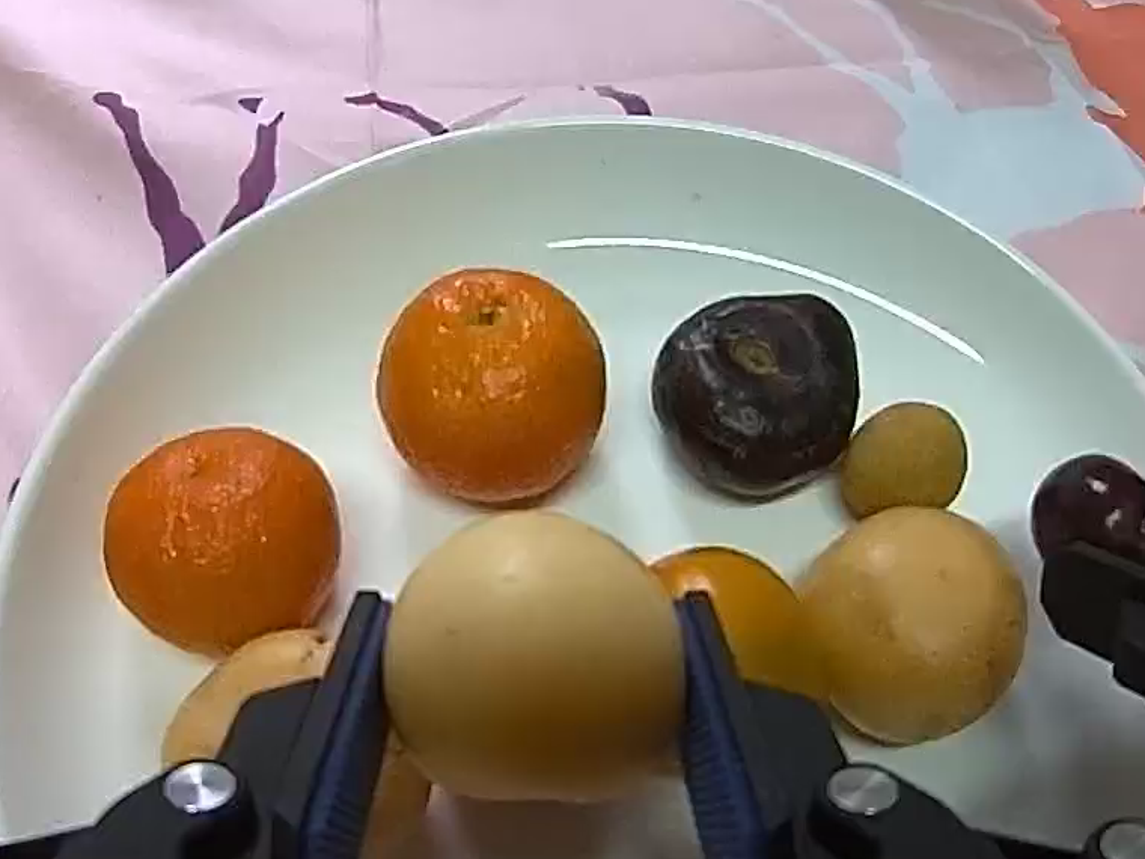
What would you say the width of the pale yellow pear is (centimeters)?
3.4cm
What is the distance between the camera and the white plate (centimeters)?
17.2cm
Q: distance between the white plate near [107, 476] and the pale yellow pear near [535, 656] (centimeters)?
11.4cm
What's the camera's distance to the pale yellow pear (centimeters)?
9.7cm
